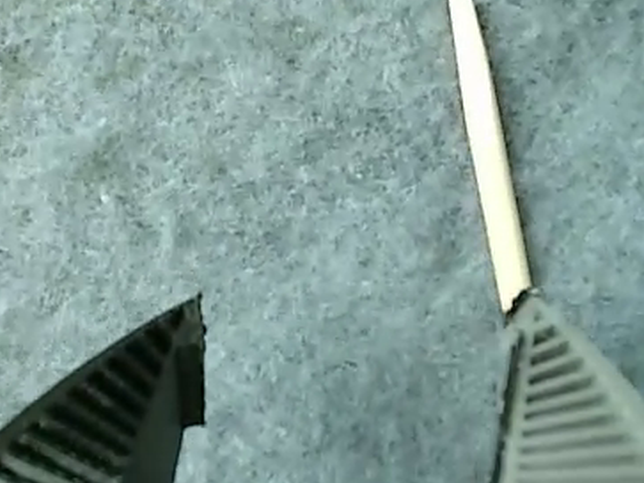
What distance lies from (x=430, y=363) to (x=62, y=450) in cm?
7.7

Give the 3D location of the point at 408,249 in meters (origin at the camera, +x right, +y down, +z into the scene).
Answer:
(0.016, 0.001, 0.149)

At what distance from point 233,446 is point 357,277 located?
40mm

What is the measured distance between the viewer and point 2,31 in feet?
0.48

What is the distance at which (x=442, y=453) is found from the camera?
0.506 feet

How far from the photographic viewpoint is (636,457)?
92 mm

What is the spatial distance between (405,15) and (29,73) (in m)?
0.07

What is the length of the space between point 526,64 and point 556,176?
0.02 metres

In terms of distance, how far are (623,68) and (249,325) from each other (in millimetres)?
81

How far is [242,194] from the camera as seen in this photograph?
5.85 inches

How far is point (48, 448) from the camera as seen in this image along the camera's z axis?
9.3 cm

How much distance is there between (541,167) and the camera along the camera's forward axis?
0.484 ft

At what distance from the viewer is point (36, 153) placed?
148 millimetres

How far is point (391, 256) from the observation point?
0.15 m

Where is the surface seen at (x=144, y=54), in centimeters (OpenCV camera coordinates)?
(-3.3, -3.5, 14.6)

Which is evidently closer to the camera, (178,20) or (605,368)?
(605,368)

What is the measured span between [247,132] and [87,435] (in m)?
0.07

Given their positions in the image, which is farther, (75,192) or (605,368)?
(75,192)

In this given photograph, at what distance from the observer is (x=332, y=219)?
149 mm

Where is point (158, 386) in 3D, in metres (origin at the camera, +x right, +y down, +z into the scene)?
(-0.022, 0.019, 0.107)
